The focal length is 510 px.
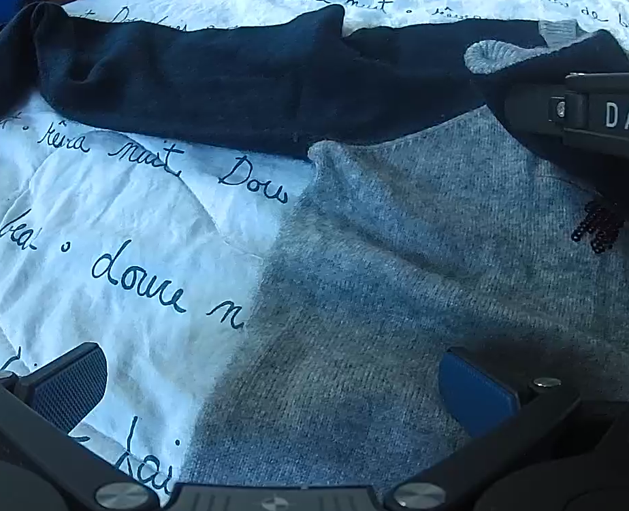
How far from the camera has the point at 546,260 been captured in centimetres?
19.5

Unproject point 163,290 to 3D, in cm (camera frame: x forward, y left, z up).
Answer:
(19.6, 6.0, -1.4)

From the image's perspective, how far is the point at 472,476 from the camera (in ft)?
0.213

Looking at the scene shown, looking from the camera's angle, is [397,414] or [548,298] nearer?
[397,414]

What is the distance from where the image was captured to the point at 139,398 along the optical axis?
0.546 ft

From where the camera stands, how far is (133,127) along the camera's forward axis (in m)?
0.244

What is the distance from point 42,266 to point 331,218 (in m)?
0.130

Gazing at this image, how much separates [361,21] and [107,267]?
0.790 feet

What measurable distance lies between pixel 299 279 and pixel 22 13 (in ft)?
0.932

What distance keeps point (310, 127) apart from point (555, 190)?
0.123 m

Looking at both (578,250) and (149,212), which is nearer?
(578,250)

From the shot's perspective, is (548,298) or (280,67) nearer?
(548,298)

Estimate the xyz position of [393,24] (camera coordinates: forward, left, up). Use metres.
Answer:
(0.326, -0.058, 0.159)

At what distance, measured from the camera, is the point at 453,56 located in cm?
28.2

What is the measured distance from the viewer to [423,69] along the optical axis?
10.89 inches

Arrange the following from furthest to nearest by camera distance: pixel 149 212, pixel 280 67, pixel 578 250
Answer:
pixel 280 67 > pixel 149 212 > pixel 578 250

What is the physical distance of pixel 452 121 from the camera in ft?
0.808

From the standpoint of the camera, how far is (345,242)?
0.623 feet

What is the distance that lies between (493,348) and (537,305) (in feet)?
0.106

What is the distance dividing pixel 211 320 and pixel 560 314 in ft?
0.435

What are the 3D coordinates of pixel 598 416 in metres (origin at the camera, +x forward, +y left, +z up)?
(0.081, -0.054, -0.031)

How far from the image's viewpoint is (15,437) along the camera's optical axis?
0.219ft

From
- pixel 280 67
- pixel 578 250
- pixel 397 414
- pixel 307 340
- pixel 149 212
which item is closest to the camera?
pixel 397 414
